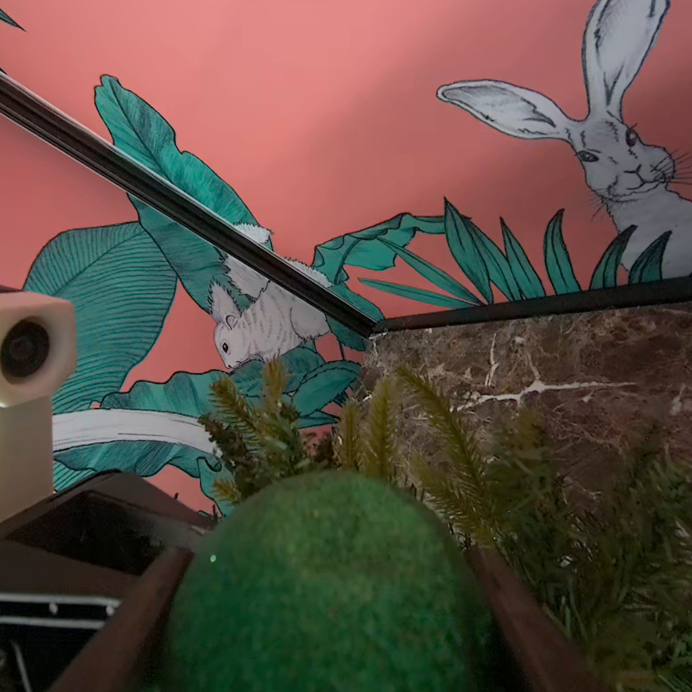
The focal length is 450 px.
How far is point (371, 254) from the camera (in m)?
0.657
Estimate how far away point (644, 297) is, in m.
0.474
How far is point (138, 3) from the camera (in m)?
0.428
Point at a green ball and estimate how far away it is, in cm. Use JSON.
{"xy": [330, 603], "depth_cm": 6.7}
